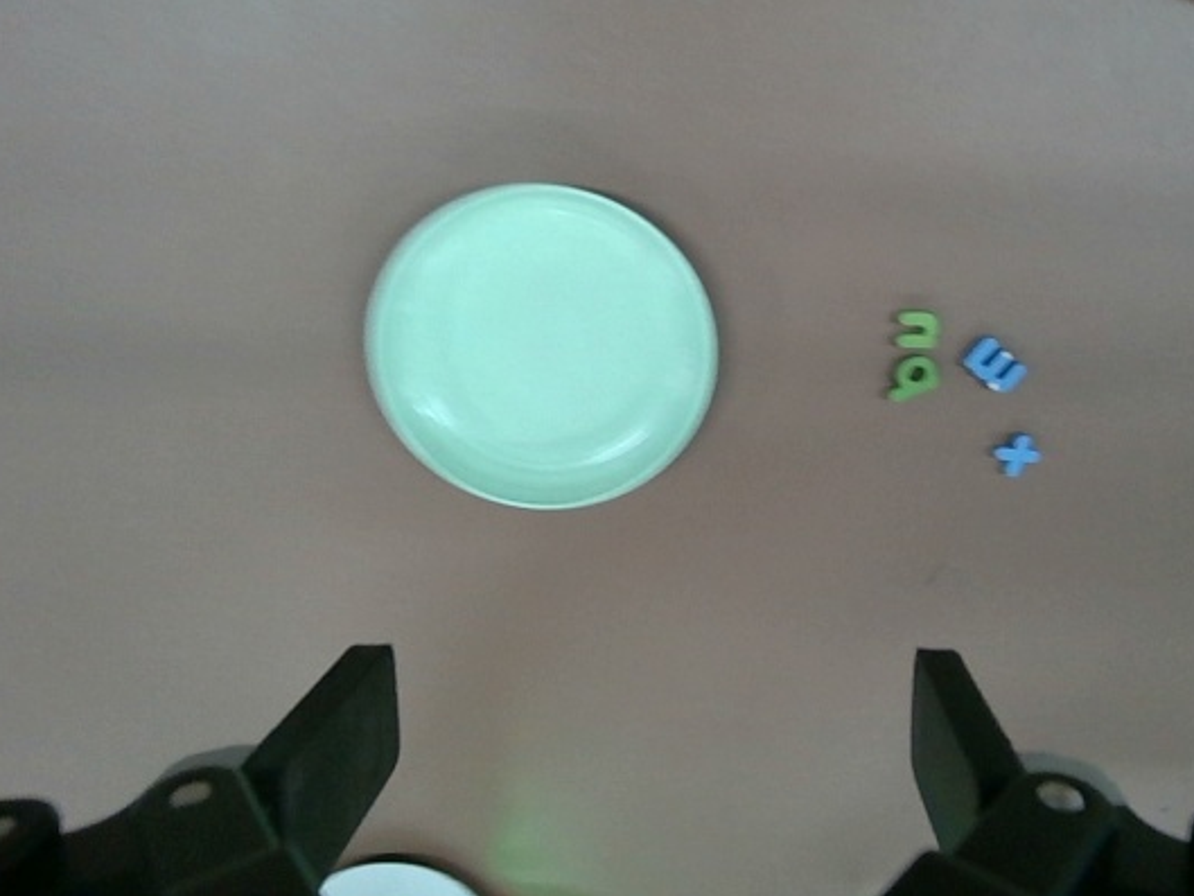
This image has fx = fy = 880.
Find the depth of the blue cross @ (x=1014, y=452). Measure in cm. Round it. 58
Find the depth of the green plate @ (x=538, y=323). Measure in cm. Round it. 53
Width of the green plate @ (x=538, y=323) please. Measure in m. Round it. 0.20
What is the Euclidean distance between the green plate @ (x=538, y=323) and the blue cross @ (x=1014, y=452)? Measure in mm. 323
